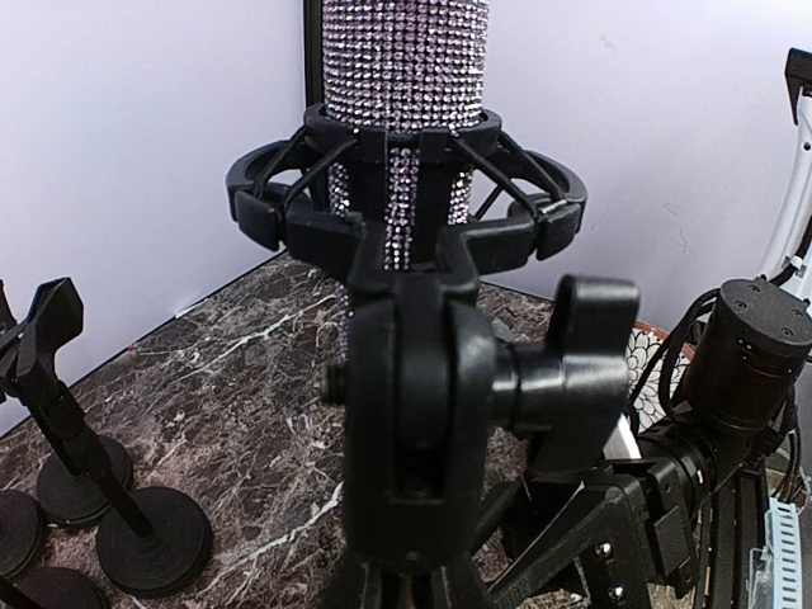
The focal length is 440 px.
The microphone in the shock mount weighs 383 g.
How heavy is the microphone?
383 g
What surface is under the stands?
A dark marble-patterned surface
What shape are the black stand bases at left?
Round, flat discs
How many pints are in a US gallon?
There are 8 US pints in a US gallon.
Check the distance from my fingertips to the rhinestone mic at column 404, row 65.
4.2 inches
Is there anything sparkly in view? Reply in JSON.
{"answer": "yes"}
